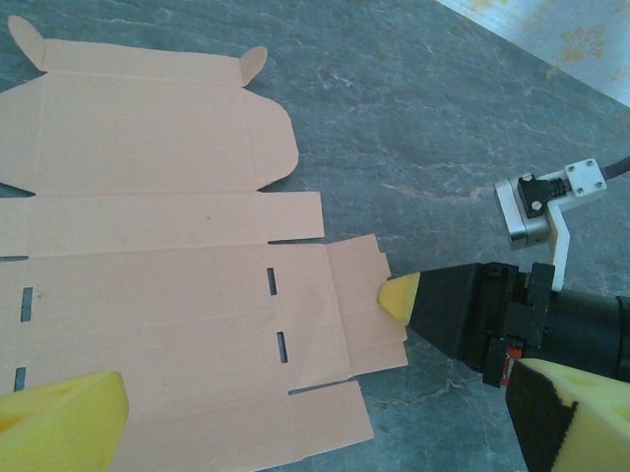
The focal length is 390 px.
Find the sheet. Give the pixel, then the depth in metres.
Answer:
[167,256], 0.258 metres

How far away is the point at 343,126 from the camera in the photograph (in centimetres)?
35.4

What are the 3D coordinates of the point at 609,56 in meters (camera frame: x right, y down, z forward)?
(0.385, -0.232, 0.494)

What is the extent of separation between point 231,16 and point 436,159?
0.240 m

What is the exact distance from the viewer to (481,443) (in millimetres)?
272

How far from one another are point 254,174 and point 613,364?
249 millimetres

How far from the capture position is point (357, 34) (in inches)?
16.32

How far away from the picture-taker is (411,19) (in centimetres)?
45.9

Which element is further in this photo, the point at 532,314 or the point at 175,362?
the point at 175,362

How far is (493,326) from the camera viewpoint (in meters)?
0.221

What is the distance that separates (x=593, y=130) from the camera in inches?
19.09

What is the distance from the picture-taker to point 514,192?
0.233m

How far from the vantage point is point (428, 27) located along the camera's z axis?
0.462 m

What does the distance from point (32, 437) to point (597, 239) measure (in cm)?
48.4

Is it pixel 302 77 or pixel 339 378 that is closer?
pixel 339 378

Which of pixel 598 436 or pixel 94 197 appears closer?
pixel 598 436

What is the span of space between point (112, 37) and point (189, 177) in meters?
0.143

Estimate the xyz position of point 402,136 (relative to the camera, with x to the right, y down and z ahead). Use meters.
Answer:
(0.088, -0.097, 0.372)
